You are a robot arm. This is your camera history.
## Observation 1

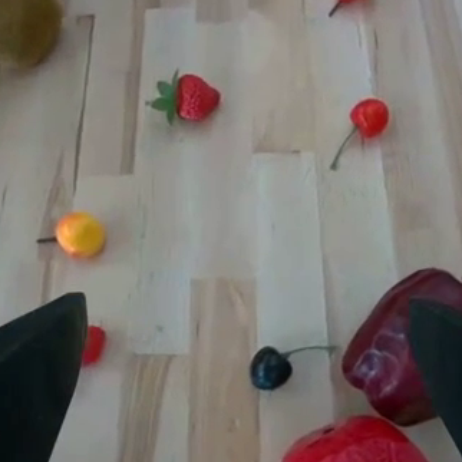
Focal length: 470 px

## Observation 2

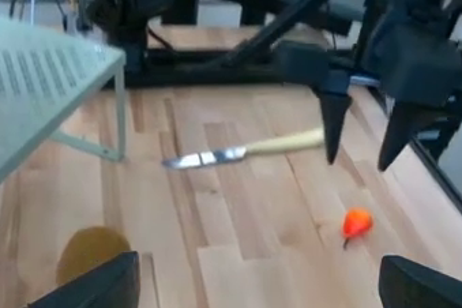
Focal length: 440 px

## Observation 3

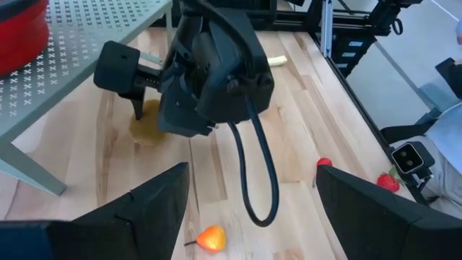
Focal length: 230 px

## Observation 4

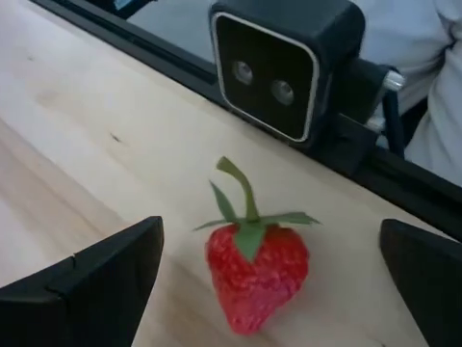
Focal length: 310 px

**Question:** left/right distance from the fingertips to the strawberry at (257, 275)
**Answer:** left by 0.7 cm

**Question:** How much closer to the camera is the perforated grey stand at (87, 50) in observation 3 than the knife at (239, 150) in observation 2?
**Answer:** 26.3 cm

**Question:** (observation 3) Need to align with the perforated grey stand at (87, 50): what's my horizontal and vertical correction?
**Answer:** left by 18.3 cm; up by 5.2 cm

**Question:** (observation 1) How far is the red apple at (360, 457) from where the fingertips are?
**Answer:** about 14.5 cm

